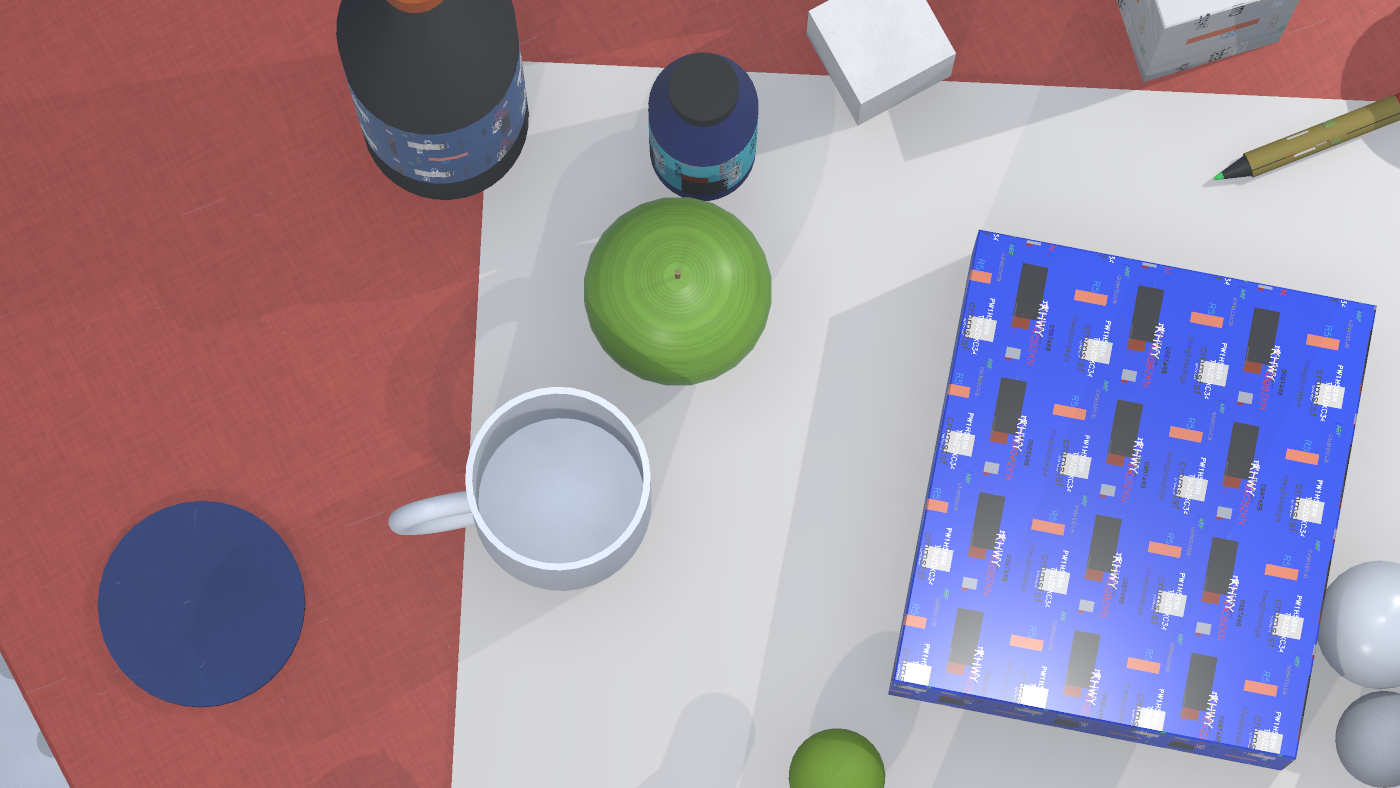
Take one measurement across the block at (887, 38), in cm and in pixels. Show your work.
Actual size: about 5.4 cm
Opposite edges: (828, 71), (933, 13)
Apparent size = sqrt((933 - 828)^2 + (71 - 13)^2) = 120 px
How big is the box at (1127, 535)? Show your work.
Actual size: about 20.8 cm
Opposite edges: (1090, 733), (1178, 268)
Apparent size = sqrt((1178 - 1090)^2 + (733 - 268)^2) = 473 px
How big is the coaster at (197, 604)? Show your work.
Actual size: about 9.2 cm
Opposite edges: (98, 604), (304, 604)
Apparent size = 304 - 98 = 206 px
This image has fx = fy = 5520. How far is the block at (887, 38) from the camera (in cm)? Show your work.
Distance from the camera = focal length * actual size / apparent size = 5520 * 5.4 / 120 = 248.4 cm
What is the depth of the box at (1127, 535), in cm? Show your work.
Distance from the camera = focal length * actual size / apparent size = 5520 * 20.8 / 473 = 242.7 cm
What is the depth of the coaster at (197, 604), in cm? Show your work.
Distance from the camera = focal length * actual size / apparent size = 5520 * 9.2 / 206 = 246.5 cm
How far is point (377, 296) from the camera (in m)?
2.497
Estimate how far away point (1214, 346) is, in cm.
242.9
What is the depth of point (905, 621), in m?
2.410
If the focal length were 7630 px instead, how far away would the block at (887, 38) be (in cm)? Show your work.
Distance from the camera = focal length * actual size / apparent size = 7630 * 5.4 / 120 = 343.4 cm
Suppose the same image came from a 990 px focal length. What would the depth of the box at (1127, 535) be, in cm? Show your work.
Distance from the camera = focal length * actual size / apparent size = 990 * 20.8 / 473 = 43.5 cm
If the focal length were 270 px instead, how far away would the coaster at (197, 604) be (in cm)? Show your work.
Distance from the camera = focal length * actual size / apparent size = 270 * 9.2 / 206 = 12.1 cm
